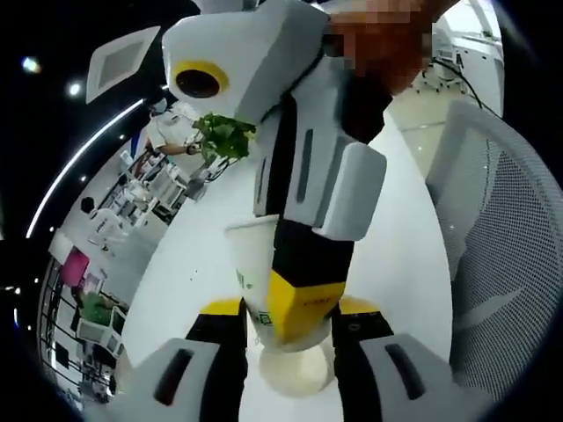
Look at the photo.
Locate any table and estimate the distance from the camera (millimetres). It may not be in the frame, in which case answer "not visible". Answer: x=193, y=255, 564 mm
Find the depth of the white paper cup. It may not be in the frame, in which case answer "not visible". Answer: Around 90 mm
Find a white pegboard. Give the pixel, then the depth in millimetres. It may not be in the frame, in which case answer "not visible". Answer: not visible
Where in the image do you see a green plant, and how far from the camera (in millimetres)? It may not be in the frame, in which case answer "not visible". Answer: x=224, y=136, 650 mm
